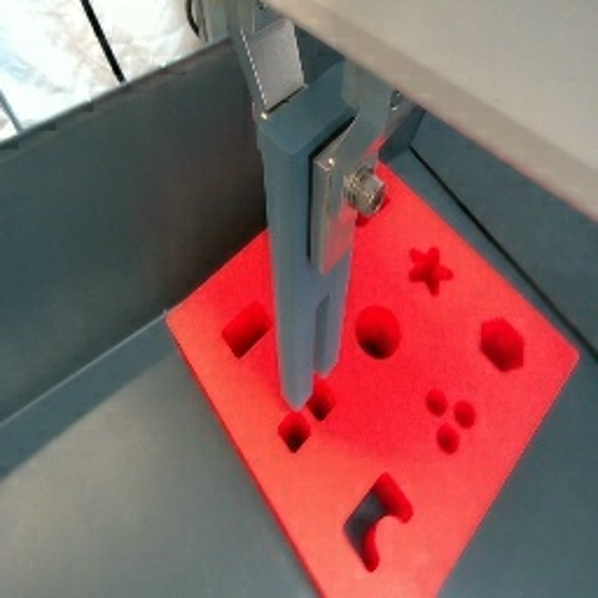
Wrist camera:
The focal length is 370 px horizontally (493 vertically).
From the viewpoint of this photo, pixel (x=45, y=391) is 31 centimeters away.
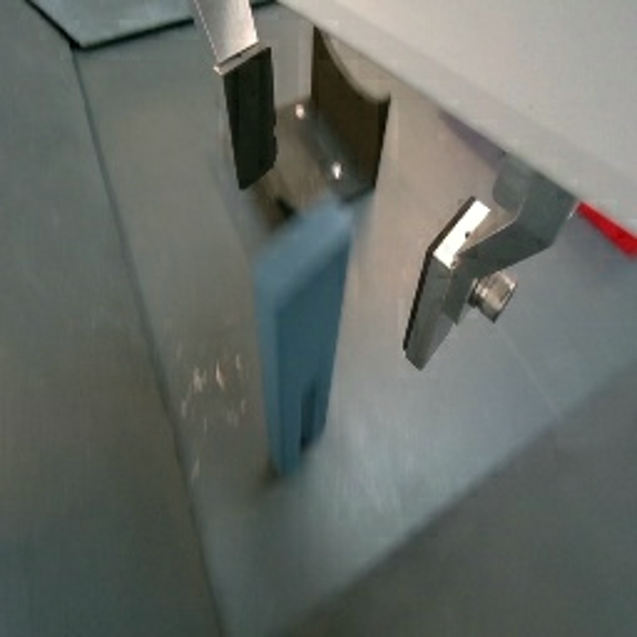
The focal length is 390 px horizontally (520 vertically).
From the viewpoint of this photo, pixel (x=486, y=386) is 29 centimeters away.
